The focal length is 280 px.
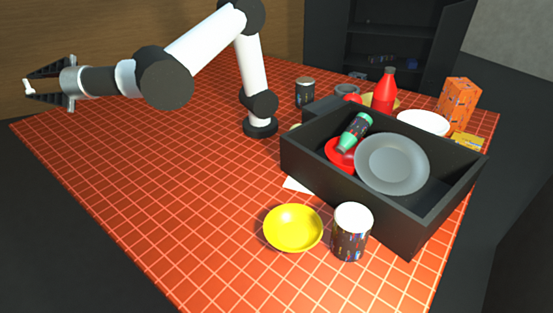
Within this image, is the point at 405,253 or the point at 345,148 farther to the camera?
the point at 345,148

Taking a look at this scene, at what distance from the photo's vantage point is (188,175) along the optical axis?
2.670 ft

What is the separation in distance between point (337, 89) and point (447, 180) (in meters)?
0.546

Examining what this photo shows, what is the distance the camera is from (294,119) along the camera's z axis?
104.2cm

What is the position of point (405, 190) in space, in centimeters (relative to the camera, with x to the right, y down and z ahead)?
(30.7, 8.0, 67.0)

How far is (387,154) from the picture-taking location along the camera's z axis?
0.733m

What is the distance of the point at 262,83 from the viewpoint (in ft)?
2.801

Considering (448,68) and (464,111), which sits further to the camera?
(448,68)

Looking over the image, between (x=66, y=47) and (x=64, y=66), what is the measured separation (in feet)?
7.392

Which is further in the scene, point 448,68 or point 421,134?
point 448,68

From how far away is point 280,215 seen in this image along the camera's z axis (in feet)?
2.182

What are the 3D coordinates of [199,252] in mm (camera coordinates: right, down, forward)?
(-168, 209, 614)

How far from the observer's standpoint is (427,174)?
0.683m

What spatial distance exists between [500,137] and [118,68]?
2.369 m

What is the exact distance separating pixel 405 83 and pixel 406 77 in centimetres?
4.6

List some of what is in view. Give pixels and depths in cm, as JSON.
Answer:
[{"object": "bowl", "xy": [293, 227], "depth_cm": 65.2}, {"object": "plate", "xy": [391, 163], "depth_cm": 71.7}, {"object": "box", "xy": [468, 140], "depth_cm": 85.9}]

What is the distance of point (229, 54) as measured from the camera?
1.633 m

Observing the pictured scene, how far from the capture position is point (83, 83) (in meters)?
0.536
